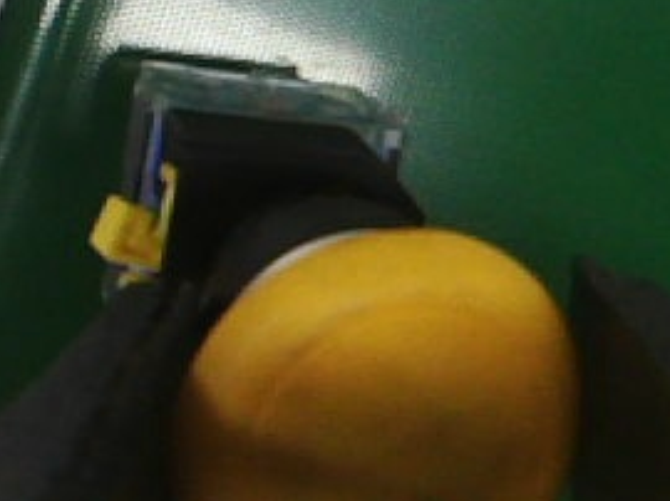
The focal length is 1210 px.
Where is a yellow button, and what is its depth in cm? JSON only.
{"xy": [373, 422], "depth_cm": 10.9}
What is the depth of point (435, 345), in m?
0.11
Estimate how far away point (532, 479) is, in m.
0.12
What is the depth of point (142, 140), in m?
0.16
